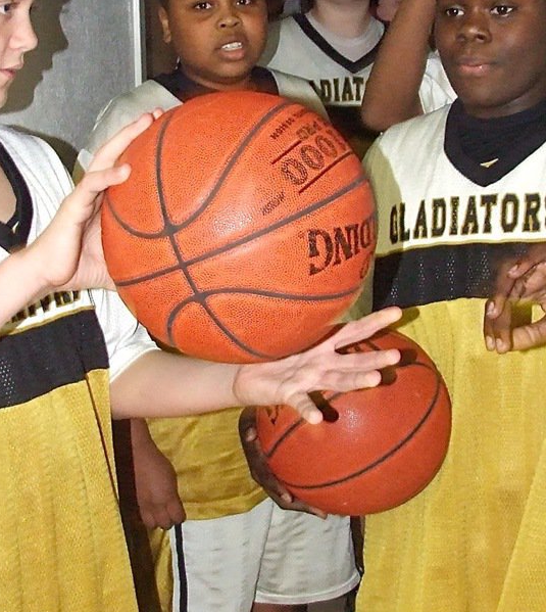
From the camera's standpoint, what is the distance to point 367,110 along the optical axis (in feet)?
7.25

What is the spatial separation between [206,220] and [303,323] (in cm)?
18

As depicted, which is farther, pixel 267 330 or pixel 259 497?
pixel 259 497

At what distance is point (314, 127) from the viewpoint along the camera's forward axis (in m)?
1.48

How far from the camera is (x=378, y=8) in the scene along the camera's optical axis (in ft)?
13.2

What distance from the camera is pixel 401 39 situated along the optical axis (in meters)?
2.11

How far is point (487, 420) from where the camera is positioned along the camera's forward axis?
5.79 feet

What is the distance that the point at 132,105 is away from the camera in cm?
227

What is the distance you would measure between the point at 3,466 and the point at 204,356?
0.94 ft

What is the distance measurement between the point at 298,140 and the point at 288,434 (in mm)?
498

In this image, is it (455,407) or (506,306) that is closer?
(506,306)

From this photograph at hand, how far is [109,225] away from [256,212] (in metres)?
0.19

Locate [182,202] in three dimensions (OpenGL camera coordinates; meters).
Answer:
(-0.11, 0.12, -1.41)

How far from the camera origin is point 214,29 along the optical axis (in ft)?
7.45

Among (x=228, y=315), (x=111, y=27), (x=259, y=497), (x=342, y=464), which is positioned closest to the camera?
(x=228, y=315)

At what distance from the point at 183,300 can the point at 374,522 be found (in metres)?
0.63

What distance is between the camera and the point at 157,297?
1.43 metres

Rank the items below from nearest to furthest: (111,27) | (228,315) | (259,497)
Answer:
(228,315)
(259,497)
(111,27)

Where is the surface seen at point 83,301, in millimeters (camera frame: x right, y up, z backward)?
(-261, 5, -1614)

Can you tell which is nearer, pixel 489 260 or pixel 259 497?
pixel 489 260

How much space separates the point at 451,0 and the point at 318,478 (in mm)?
737

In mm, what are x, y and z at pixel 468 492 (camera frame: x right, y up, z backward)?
(299, -285, -1777)

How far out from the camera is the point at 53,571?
1504 millimetres
